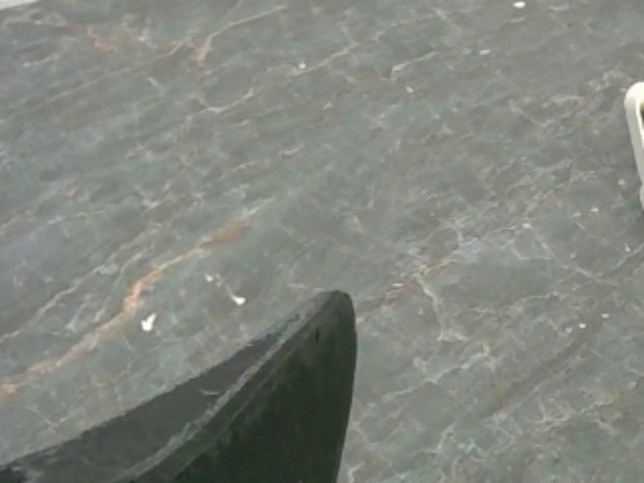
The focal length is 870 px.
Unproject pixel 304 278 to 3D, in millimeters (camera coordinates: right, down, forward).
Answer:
(-7, 20, 493)

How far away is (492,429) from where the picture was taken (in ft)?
1.36

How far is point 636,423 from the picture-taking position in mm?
398

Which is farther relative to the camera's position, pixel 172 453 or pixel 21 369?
pixel 21 369

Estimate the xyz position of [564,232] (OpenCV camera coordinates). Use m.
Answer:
(0.135, -0.005, 0.473)

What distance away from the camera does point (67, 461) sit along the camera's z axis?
0.09 meters

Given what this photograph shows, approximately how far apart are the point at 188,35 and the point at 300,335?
55.1 cm

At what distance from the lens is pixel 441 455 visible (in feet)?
1.36

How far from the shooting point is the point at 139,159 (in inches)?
22.65

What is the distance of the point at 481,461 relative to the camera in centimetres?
40.7

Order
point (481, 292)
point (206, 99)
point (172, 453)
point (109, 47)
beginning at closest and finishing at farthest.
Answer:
1. point (172, 453)
2. point (481, 292)
3. point (206, 99)
4. point (109, 47)

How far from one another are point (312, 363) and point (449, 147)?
41.9 centimetres

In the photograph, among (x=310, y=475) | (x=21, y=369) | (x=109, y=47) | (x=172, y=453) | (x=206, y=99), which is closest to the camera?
(x=172, y=453)

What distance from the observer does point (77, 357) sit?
0.50 m

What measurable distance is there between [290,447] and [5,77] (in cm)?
59.0

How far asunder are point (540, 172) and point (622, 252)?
0.07 m

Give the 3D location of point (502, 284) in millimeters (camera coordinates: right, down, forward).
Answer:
(97, 23, 463)

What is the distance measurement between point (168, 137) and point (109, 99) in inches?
2.35

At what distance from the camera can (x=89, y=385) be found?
1.586ft

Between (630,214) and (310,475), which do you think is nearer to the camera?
(310,475)

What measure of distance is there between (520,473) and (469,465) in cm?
2.4

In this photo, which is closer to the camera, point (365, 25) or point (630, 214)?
point (630, 214)

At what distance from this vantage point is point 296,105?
579 millimetres
